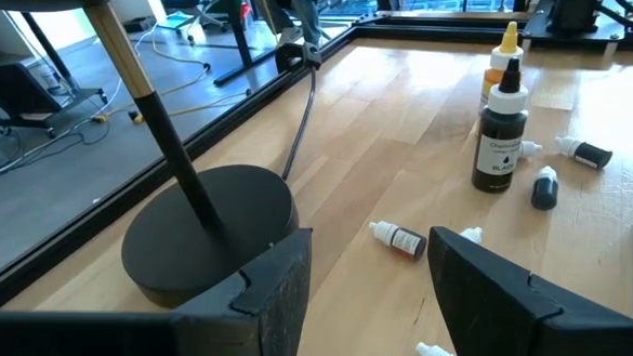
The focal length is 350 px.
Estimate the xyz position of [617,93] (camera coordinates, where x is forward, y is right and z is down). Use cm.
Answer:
(40.9, 36.4, -10.2)

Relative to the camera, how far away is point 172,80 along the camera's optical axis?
3.261 m

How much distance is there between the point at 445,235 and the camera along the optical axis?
94 mm

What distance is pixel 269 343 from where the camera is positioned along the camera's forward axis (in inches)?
2.58

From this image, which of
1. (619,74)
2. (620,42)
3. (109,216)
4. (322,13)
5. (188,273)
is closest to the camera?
(188,273)

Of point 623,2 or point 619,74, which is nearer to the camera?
point 619,74

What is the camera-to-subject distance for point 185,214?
0.320 metres

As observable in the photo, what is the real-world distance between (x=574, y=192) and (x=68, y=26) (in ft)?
16.824

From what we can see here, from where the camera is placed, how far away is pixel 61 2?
0.600 ft

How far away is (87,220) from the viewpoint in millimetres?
356

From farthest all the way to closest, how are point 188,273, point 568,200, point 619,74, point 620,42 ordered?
point 620,42, point 619,74, point 568,200, point 188,273

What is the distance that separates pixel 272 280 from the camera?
69 mm

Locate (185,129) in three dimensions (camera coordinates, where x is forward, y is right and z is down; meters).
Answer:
(2.493, -0.919, -0.342)

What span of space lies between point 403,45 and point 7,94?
3.117 metres

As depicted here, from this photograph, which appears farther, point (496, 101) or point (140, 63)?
point (496, 101)

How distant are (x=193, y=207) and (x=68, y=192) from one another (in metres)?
2.243

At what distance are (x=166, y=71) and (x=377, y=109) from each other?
3509 mm

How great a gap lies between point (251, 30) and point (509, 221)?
3.839 meters

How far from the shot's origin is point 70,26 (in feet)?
13.377

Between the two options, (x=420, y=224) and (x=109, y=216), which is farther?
(x=109, y=216)

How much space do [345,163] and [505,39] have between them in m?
0.195

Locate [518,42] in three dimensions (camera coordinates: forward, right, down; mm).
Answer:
(548, 324, -216)

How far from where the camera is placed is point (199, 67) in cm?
341.5
